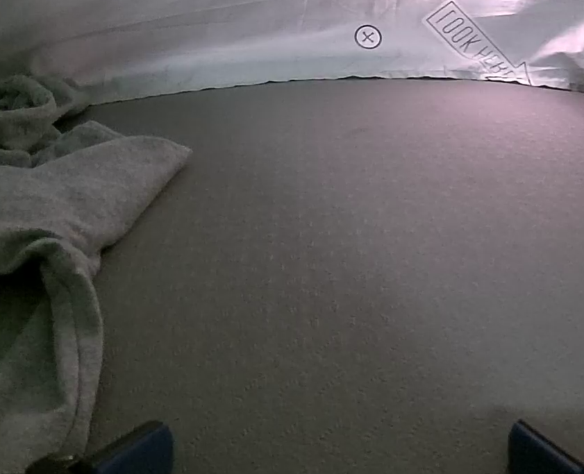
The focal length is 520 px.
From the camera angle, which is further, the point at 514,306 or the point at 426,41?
the point at 426,41

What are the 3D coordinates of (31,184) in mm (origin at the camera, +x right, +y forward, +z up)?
(-136, 247, 30)

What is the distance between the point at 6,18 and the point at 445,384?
54.8 cm

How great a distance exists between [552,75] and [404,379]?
1.503ft

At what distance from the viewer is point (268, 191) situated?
0.950 ft

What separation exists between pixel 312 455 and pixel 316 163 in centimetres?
20.9

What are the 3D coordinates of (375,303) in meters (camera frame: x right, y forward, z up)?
(0.032, 0.198, -0.026)

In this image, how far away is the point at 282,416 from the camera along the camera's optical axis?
6.08 inches

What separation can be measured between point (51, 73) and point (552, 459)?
1.855 ft

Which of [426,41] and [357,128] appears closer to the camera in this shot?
[357,128]

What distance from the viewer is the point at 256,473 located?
0.449ft

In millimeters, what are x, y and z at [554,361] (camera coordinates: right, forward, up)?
(92, 162, -43)

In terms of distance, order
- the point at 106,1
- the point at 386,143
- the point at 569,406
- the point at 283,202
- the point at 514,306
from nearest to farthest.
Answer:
the point at 569,406, the point at 514,306, the point at 283,202, the point at 386,143, the point at 106,1

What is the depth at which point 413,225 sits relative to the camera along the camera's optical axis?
24.8cm

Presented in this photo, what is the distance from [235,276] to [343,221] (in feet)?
0.212

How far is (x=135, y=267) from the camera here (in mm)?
233

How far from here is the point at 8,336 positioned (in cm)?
18.6

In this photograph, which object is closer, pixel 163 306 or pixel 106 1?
pixel 163 306

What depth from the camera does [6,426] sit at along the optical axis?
0.434 ft

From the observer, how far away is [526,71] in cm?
49.6

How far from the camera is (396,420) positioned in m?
0.149

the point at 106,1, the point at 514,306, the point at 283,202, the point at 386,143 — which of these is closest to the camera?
the point at 514,306

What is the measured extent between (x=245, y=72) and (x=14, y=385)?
16.85 inches
